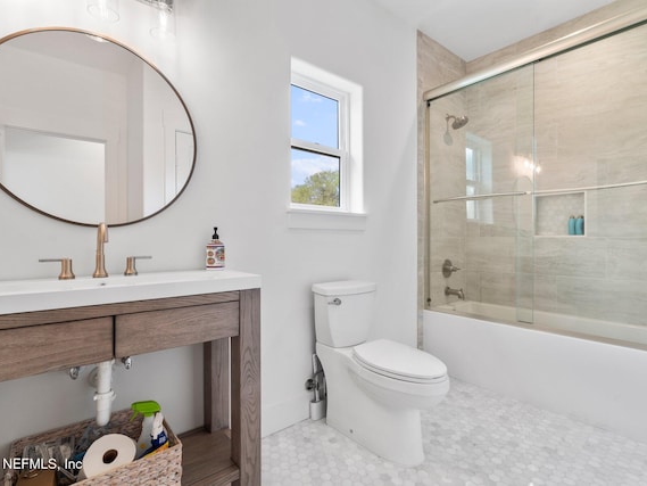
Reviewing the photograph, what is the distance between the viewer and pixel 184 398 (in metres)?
1.46

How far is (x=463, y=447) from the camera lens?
62.6 inches

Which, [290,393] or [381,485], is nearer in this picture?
[381,485]

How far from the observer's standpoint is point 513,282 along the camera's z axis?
2475 mm

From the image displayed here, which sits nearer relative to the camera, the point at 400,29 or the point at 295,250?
the point at 295,250

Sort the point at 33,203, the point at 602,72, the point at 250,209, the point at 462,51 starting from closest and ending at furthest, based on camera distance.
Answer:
the point at 33,203
the point at 250,209
the point at 602,72
the point at 462,51

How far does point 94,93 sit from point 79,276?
689mm

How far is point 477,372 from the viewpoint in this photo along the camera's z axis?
2.29 meters

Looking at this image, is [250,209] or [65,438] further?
[250,209]

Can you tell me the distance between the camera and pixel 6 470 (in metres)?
1.08

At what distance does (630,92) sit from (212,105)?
2605mm

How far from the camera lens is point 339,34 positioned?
2.05 meters

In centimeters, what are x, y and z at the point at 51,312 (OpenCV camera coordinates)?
(-69, 18, 85)

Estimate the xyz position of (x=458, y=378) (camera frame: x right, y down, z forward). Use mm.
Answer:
(961, 961, 2391)

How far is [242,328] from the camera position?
1178 mm

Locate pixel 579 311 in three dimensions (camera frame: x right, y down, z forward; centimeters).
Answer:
(174, 46, 230)

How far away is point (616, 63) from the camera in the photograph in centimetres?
212

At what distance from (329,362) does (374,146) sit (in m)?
1.40

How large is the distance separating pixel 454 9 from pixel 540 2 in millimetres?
569

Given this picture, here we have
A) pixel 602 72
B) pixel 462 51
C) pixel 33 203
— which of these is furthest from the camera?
pixel 462 51

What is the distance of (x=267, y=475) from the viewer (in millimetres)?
1407

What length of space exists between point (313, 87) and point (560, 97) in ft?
6.08

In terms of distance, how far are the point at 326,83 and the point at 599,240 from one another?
2.15 metres
